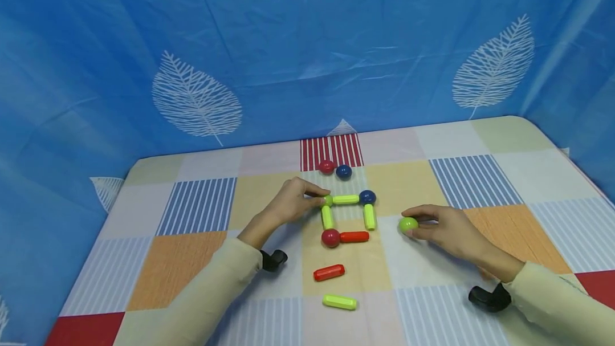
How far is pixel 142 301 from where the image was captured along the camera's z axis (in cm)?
47.2

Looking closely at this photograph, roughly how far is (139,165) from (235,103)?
305 millimetres

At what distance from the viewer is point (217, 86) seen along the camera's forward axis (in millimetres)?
514

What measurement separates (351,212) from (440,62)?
1.269 feet

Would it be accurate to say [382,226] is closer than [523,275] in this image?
No

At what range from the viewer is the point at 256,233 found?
39.7cm

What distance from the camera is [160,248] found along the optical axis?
0.527 meters

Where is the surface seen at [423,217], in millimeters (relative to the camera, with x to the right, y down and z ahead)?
(209, 89, 472)

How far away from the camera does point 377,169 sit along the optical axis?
2.082 feet

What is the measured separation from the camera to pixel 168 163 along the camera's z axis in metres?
0.659

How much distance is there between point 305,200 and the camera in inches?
18.28

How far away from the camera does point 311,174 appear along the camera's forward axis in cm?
60.2

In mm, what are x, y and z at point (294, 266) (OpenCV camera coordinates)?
(-22, 180, 475)

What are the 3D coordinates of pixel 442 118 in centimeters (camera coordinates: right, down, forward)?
(34.0, -15.2, 64.8)

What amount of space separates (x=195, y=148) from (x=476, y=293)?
2.103 feet

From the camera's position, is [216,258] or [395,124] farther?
[395,124]

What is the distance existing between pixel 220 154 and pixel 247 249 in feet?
1.162

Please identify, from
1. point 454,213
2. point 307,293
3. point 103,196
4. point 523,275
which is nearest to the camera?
point 523,275

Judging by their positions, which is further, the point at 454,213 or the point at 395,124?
the point at 395,124

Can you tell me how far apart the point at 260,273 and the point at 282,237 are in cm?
7.7

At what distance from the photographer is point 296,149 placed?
0.654 metres

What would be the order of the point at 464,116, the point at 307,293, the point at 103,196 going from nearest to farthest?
1. the point at 307,293
2. the point at 103,196
3. the point at 464,116

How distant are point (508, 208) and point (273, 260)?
0.448 m
